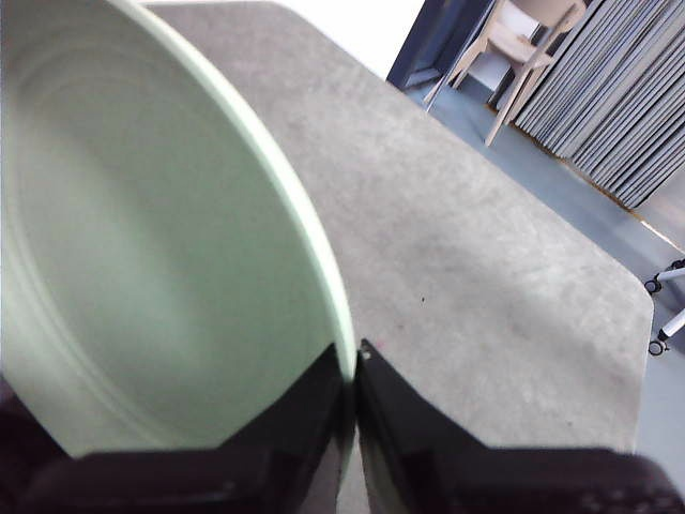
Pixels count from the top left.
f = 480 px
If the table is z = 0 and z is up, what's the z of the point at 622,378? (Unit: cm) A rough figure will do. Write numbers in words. Zero centimetres
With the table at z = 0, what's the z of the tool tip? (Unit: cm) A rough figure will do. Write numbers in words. Twenty-two centimetres
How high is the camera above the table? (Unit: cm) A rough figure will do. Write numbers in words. Thirty-two centimetres
